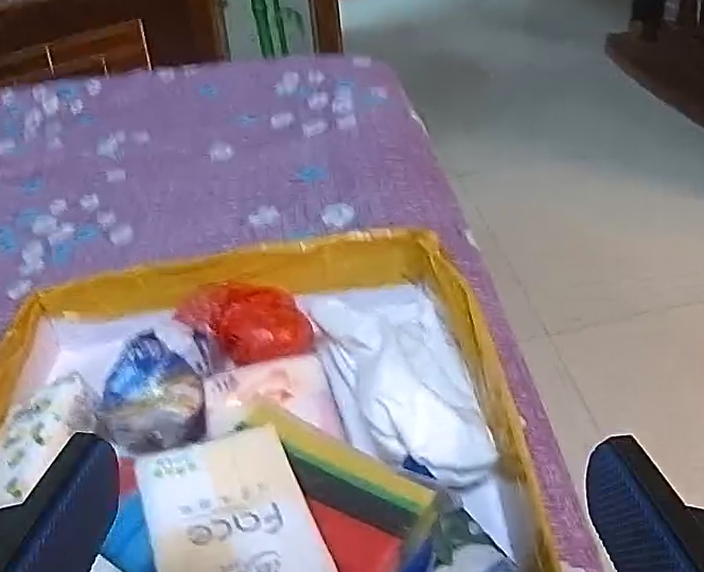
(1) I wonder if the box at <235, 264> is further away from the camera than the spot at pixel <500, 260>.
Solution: No
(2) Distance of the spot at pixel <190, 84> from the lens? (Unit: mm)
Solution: About 720 millimetres.
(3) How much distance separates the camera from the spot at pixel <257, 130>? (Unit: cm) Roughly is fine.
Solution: Its depth is about 59 centimetres.
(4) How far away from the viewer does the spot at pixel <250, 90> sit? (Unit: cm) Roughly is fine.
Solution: Approximately 68 centimetres.
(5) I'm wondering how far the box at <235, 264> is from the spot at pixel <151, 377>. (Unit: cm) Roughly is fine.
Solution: I get 8 centimetres.
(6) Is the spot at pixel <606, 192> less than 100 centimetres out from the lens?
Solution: No
